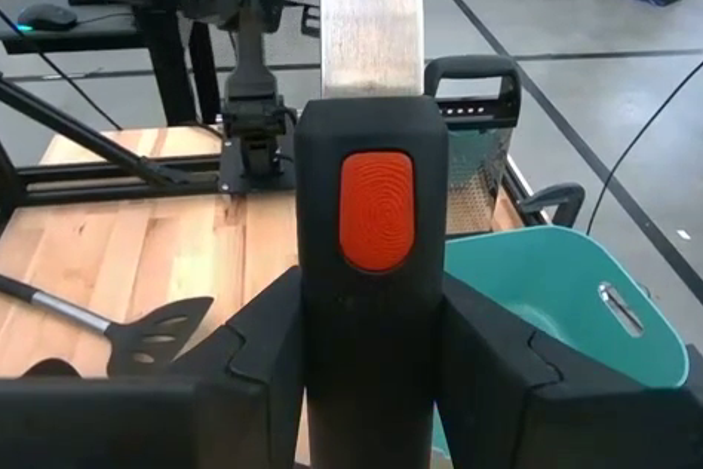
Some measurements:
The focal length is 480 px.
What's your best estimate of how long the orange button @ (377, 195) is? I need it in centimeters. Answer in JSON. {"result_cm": 2.0}
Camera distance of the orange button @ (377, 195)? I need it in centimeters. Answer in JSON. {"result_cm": 8.0}
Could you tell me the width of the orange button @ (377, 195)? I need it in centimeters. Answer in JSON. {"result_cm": 1.2}
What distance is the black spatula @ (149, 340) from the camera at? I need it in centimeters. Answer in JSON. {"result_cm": 51.7}
